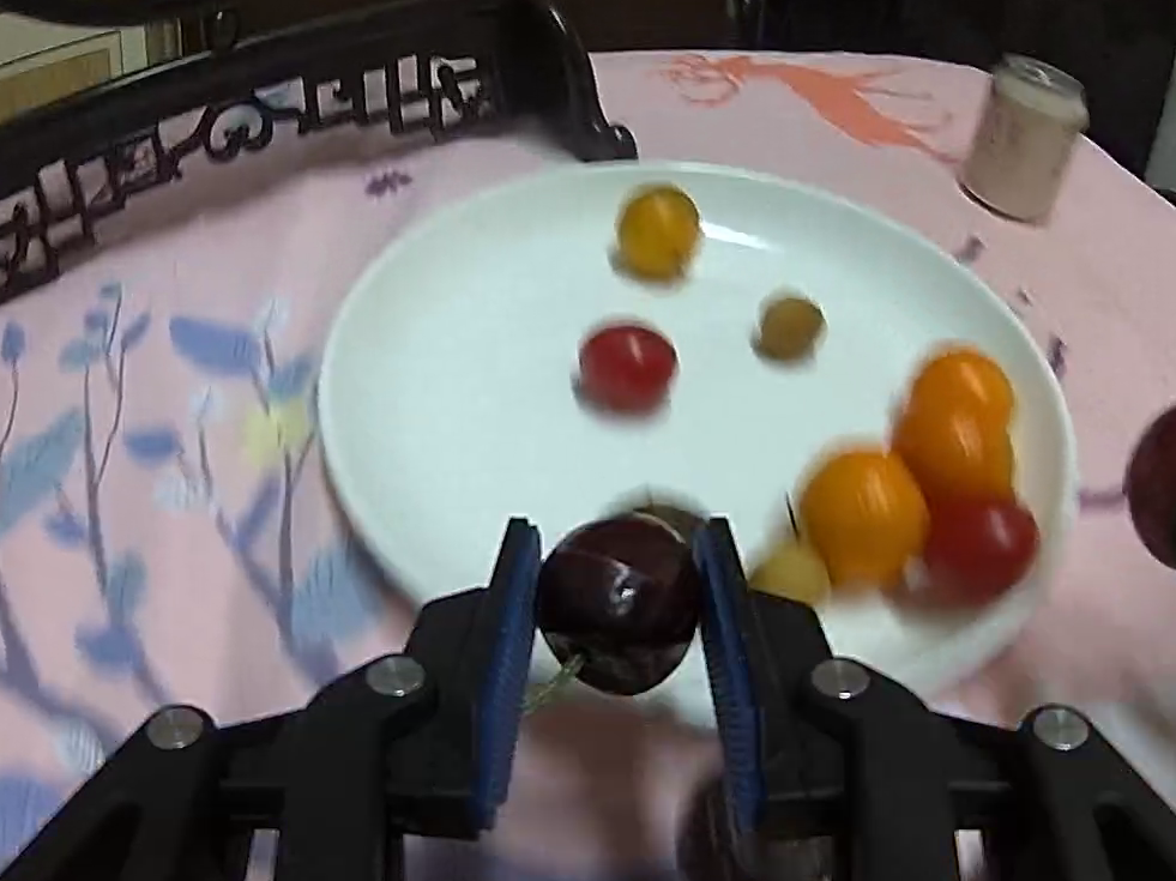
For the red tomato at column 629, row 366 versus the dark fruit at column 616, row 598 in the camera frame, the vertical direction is up.
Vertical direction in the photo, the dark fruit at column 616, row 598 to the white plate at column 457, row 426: up.
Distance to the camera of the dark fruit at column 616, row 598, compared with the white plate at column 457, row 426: closer.
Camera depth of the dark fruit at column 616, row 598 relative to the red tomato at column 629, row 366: closer.
